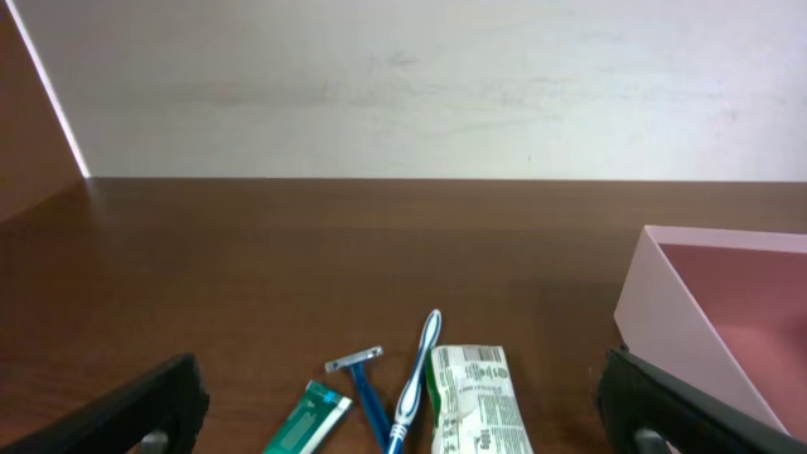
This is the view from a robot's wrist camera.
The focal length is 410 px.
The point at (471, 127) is 80 mm above the work surface.
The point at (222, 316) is 0 mm above the work surface.
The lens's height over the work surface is 250 mm.
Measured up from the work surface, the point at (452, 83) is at 141 mm.
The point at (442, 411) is 24 mm above the work surface.
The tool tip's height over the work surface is 173 mm.
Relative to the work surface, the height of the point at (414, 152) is 41 mm.
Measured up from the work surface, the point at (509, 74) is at 154 mm.
